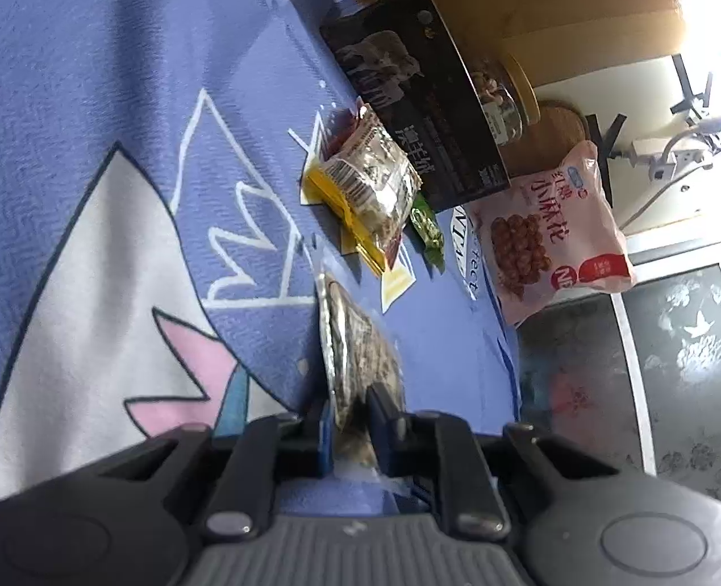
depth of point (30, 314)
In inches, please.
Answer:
Roughly 2.6 in
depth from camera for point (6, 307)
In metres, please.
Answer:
Roughly 0.062 m
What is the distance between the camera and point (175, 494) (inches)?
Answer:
Roughly 2.6 in
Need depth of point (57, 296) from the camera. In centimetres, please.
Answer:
Roughly 7.2 cm
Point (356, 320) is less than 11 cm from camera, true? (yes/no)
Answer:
No
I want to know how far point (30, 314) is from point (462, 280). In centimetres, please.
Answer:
Roughly 41.1 cm
